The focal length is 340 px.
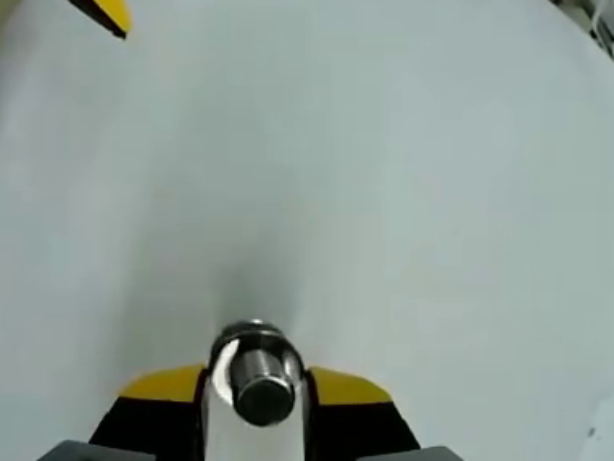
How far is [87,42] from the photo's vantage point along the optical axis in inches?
6.05

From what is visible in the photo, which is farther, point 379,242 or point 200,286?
point 379,242

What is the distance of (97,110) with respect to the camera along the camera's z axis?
15.1cm

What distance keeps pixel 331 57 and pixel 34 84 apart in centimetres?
18.2

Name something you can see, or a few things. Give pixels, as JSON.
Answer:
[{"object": "large washer", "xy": [234, 357]}]

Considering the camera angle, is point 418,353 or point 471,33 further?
point 471,33

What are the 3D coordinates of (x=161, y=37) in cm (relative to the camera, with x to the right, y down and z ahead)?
(-8.0, -11.4, 16.4)

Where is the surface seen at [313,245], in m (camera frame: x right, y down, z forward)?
(0.003, 0.007, 0.167)

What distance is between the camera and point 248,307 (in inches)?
6.16

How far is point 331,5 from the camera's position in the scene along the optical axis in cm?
19.2

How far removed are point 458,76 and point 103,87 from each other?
8.94 inches

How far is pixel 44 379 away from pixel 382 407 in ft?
0.54

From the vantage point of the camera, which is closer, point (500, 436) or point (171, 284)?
point (171, 284)

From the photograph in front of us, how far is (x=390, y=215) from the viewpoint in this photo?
178 mm

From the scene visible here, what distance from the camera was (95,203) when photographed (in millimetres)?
146

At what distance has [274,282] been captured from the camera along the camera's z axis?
6.32 inches

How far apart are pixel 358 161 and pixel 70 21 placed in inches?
8.08

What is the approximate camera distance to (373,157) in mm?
181
